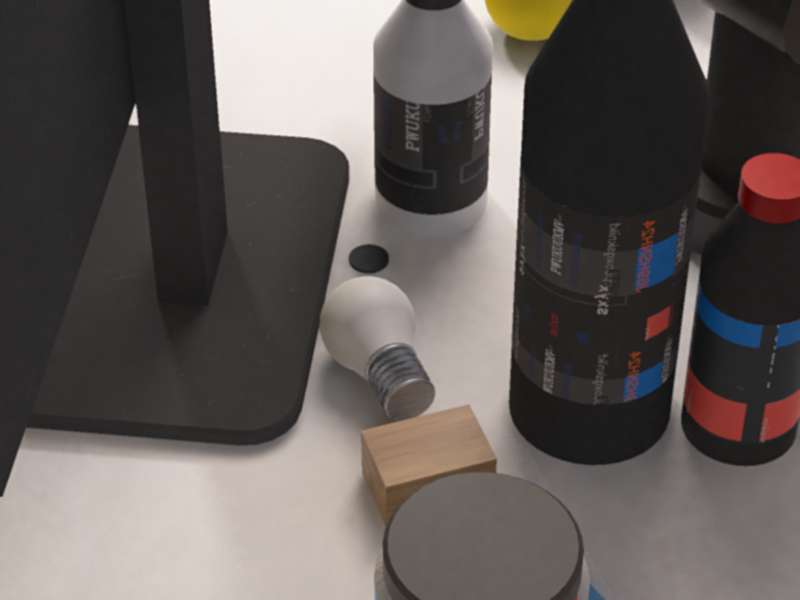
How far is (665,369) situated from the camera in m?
0.932

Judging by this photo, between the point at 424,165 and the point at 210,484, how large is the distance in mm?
201

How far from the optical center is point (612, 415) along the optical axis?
3.061ft

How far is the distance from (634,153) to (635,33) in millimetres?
49

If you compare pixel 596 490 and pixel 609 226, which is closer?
pixel 609 226

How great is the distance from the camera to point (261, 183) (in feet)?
3.564

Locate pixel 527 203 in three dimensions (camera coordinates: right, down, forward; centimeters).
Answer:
(5.4, -4.1, 87.9)

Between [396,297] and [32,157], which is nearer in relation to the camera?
[32,157]

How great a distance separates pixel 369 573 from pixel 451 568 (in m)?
0.159

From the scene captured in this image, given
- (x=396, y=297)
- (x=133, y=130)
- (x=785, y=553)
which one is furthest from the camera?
(x=133, y=130)

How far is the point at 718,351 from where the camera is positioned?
91.4cm

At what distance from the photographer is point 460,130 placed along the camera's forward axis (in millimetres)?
1027

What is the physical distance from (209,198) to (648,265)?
0.234 meters

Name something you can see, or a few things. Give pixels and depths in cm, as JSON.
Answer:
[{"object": "block", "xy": [422, 454], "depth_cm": 92.2}, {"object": "coin", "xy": [368, 258], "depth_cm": 105.5}]

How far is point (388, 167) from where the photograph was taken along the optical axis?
41.40 inches

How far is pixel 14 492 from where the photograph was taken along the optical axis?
0.944 m

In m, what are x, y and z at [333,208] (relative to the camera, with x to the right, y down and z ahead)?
(-0.034, -0.047, 1.072)

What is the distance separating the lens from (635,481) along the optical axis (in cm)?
94.8
